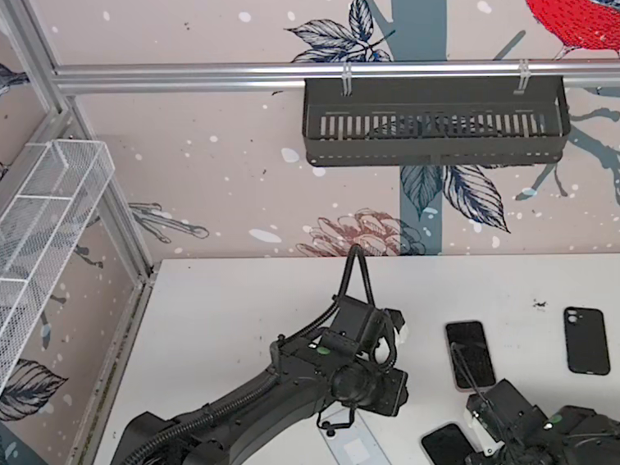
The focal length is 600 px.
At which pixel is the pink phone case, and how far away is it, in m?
(472, 365), 1.078 m
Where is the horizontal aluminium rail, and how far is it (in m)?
(489, 71), 0.986 m
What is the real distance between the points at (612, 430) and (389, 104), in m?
0.612
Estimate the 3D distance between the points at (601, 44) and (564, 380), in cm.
55.5
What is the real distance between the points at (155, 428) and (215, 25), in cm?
68.2
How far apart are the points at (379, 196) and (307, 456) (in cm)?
50.8
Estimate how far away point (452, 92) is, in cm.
95.2
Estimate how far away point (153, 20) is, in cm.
90.4
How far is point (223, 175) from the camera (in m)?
1.132
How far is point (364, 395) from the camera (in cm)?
79.0
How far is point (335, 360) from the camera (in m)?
0.678
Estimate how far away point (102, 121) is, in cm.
103.1
